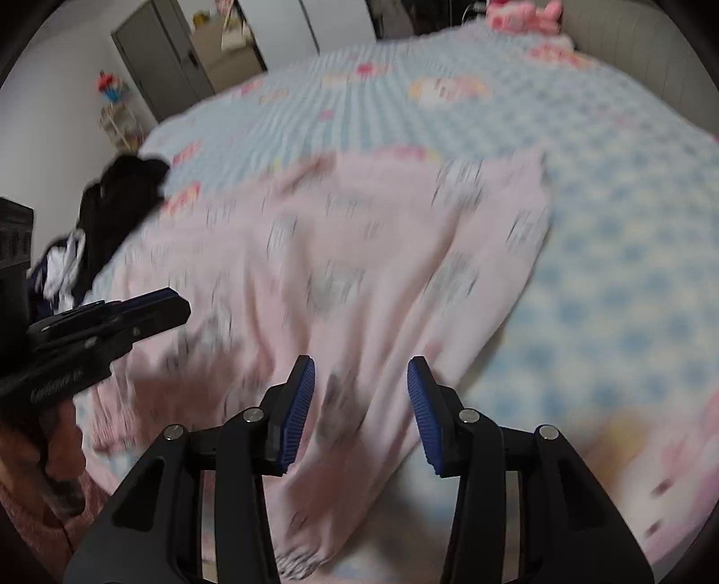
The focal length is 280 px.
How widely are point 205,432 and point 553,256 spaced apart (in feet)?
0.661

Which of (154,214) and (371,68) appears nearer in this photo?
(154,214)

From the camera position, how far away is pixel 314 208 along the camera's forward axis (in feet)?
0.796

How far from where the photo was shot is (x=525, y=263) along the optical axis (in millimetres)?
151

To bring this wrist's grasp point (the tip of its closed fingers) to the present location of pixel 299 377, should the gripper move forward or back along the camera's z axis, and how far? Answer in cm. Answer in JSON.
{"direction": "back", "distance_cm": 3.1}

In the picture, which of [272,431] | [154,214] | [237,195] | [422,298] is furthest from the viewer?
[154,214]

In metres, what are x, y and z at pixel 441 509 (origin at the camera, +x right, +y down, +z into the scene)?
(0.039, 0.102, 0.095)

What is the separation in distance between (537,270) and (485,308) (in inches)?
1.80

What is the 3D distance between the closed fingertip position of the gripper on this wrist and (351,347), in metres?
0.024

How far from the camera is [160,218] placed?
1.202 feet

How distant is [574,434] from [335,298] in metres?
0.161

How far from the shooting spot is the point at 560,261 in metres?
0.139

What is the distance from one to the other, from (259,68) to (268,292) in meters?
2.102

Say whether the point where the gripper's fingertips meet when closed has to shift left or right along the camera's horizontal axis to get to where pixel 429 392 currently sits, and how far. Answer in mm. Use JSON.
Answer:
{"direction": "right", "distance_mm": 24}

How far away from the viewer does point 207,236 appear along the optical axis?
0.268 meters

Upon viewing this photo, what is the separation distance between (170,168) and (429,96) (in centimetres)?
63.6

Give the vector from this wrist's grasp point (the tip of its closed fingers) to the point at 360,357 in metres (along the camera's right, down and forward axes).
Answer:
(0.000, -0.001, 0.019)

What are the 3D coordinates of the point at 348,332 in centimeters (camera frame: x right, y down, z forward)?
(-0.6, 2.3, 15.8)

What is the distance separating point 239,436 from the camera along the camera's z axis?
2.56 inches

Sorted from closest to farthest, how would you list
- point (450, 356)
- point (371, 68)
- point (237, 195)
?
point (450, 356) < point (237, 195) < point (371, 68)

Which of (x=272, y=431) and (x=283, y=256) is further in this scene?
(x=283, y=256)

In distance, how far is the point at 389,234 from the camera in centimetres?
20.0

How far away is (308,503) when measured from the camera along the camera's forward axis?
0.108m

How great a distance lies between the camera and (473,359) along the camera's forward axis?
0.132m

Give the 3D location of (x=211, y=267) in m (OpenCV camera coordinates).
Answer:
(-0.139, -0.024, 0.235)

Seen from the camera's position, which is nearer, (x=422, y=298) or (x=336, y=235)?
(x=422, y=298)

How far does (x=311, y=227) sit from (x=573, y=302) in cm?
20.3
